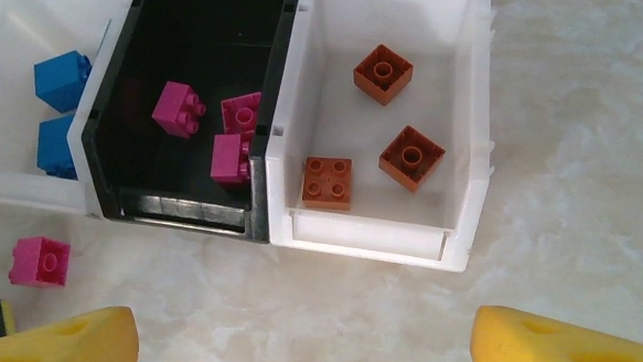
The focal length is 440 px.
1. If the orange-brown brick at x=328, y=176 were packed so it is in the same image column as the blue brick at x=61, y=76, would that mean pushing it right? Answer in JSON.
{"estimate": "no"}
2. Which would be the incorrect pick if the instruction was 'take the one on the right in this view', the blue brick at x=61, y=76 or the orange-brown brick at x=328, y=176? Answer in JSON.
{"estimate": "the blue brick"}
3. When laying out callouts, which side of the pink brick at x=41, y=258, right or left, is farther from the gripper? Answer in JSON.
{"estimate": "left"}
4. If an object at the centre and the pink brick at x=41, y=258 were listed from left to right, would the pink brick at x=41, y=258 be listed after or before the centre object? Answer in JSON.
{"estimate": "before"}
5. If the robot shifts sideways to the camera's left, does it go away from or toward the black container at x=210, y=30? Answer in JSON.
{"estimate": "toward"}
